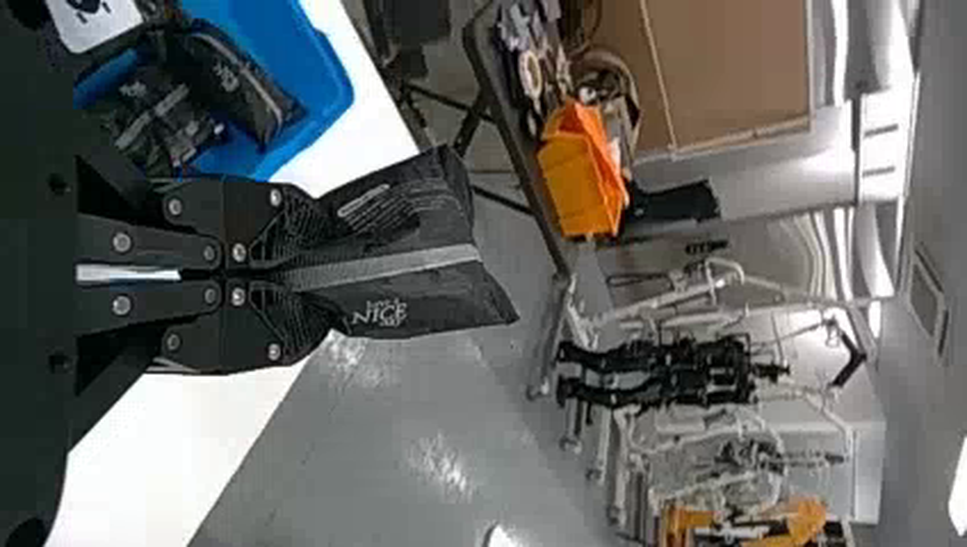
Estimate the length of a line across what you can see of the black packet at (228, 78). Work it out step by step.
True span ≈ 5.6 cm
Endpoints: (205, 103), (249, 57)
Apparent span = √((249 − 205)² + (103 − 57)²) = 64 px
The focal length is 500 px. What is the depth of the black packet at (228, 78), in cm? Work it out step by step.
Distance from the camera = focal length × true span ÷ apparent span = 500 × 5.6 ÷ 64 = 43.8 cm
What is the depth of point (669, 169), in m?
4.989
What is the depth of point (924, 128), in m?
3.569
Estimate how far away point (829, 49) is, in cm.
356.8
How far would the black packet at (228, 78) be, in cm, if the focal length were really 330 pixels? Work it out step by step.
Distance from the camera = focal length × true span ÷ apparent span = 330 × 5.6 ÷ 64 = 28.9 cm
